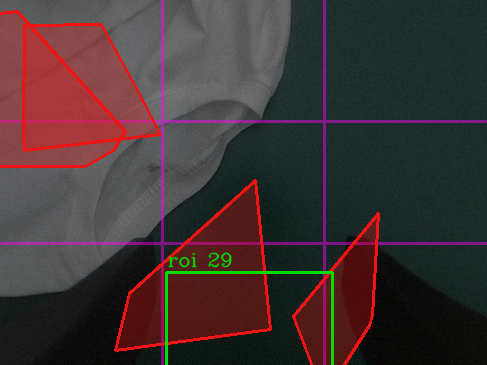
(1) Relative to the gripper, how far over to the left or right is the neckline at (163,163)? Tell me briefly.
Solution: From here, 6.5cm left.
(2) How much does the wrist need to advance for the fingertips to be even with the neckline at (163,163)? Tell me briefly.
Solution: 17.8cm ahead.
